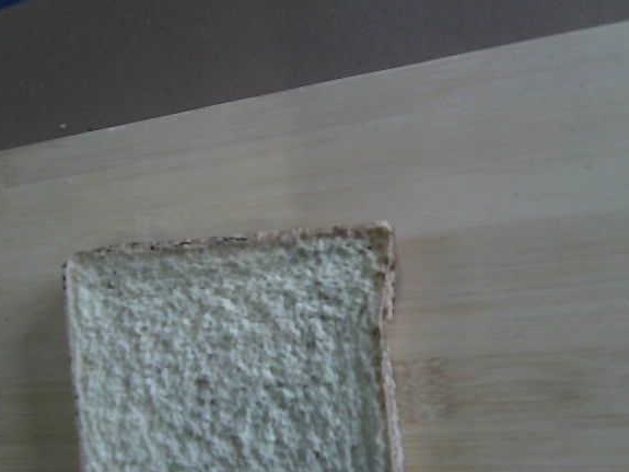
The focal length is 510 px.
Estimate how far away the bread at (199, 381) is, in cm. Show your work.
Real span ≈ 10.3 cm
Endpoints: (74, 386), (391, 374)
Apparent span = √((391 − 74)² + (386 − 374)²) = 317 px
Depth = focal length × real span / apparent span = 510 × 10.3 / 317 = 16.6 cm
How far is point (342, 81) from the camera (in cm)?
17.0
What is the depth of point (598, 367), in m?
0.143
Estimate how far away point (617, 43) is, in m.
0.149
